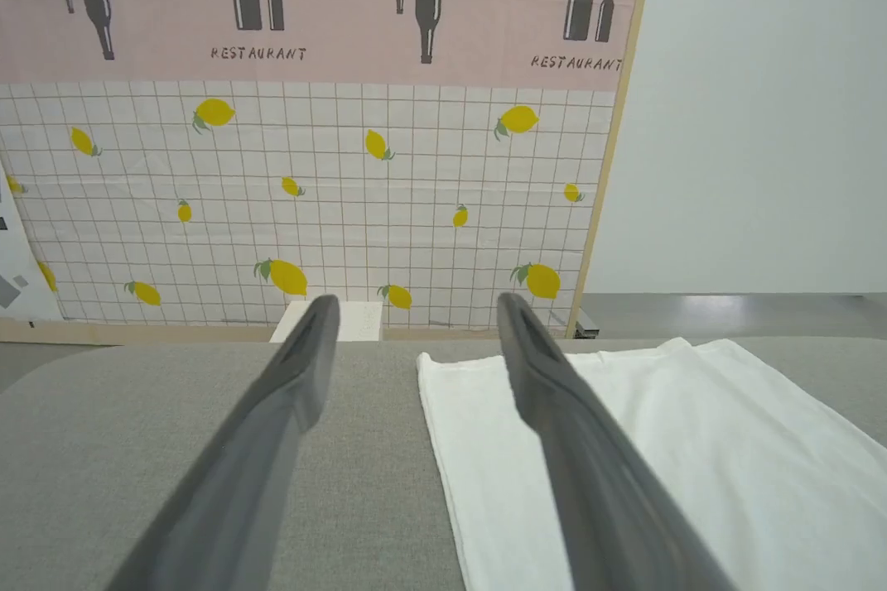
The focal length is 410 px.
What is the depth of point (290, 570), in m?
0.23
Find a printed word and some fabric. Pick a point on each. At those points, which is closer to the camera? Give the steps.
Printed word: at (223, 51), depth ~ 73.5 cm
Fabric: at (807, 506), depth ~ 25.8 cm
Depths: 25.8 < 73.5
Closer to the camera: fabric
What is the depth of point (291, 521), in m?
0.26
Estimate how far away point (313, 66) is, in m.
0.75
